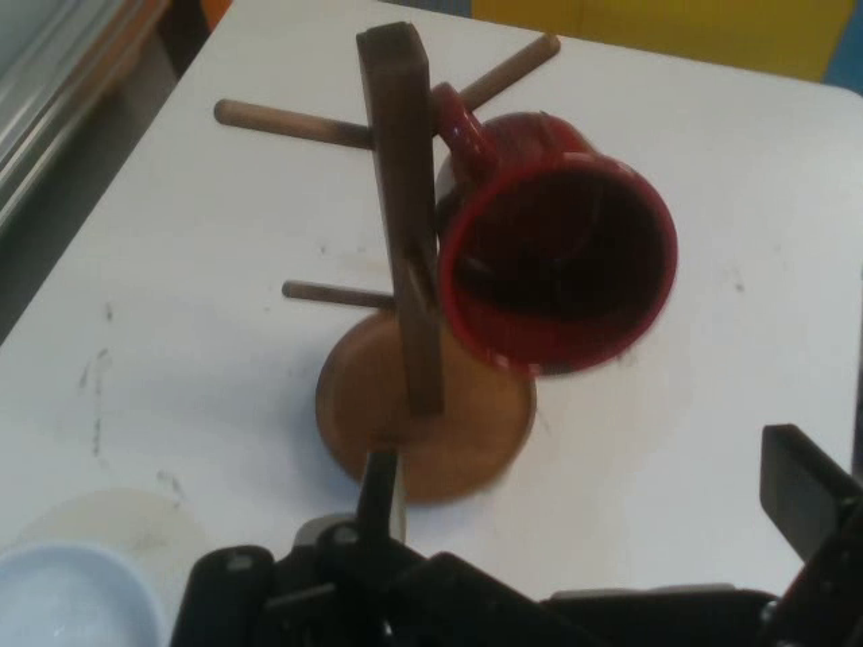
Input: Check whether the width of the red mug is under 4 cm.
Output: nope
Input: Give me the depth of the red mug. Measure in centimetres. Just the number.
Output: 41.0
